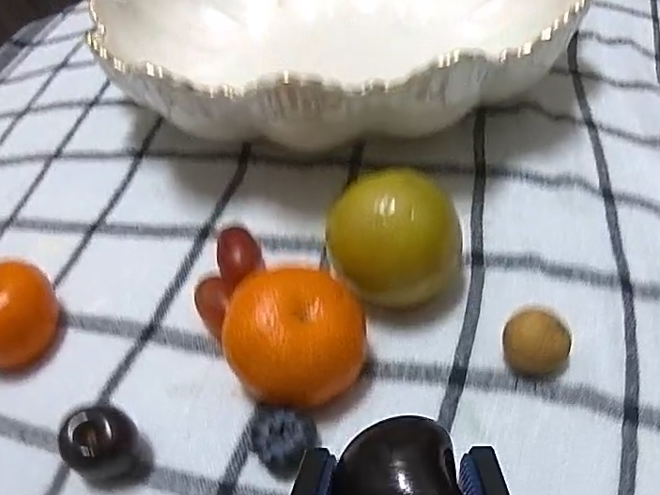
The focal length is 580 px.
Is the x-value of the green-yellow fruit located at (391, 231) larger than that of the small brown round fruit located at (538, 341) in the image?
A: no
B: yes
A

Which of the green-yellow fruit located at (391, 231) or the small brown round fruit located at (538, 341) would a right-to-left scan of the image pass over second?
A: the small brown round fruit
B: the green-yellow fruit
B

Reading the image from its top edge downward, does the small brown round fruit located at (538, 341) come after the green-yellow fruit located at (391, 231)?
A: no
B: yes
B

A caption banner slides in from one edge of the photo. From which edge, top or bottom, must it come to cover the small brown round fruit located at (538, 341) before the green-yellow fruit located at (391, 231)?
A: top
B: bottom
B

